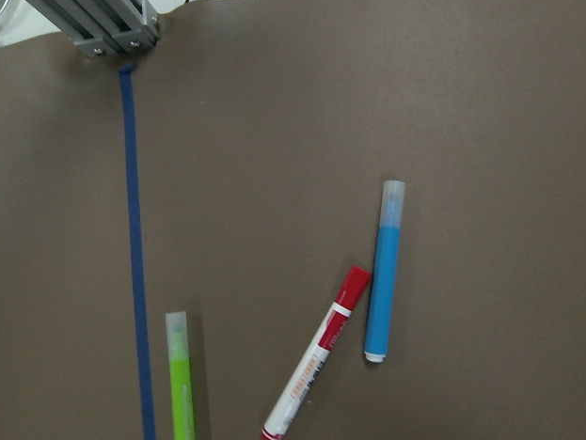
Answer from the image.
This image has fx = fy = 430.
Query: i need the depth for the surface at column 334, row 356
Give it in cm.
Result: approx. 32.4 cm
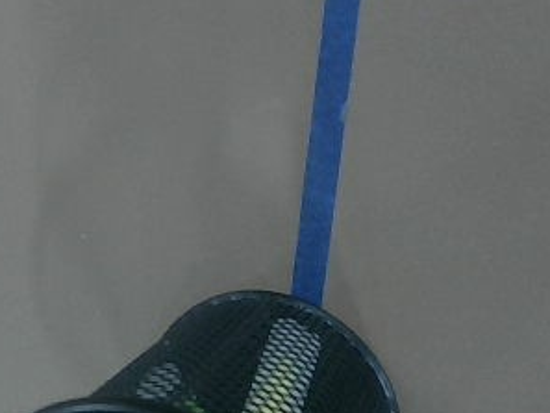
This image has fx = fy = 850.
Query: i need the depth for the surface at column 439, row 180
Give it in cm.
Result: approx. 24.2 cm
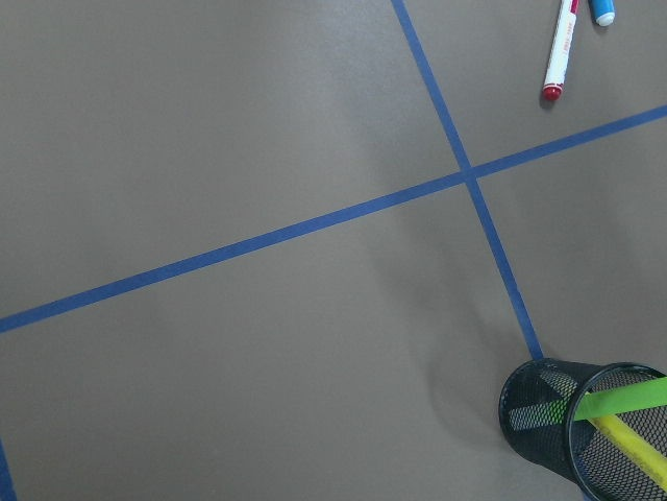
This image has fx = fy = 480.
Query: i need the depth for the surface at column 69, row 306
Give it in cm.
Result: approx. 35.4 cm
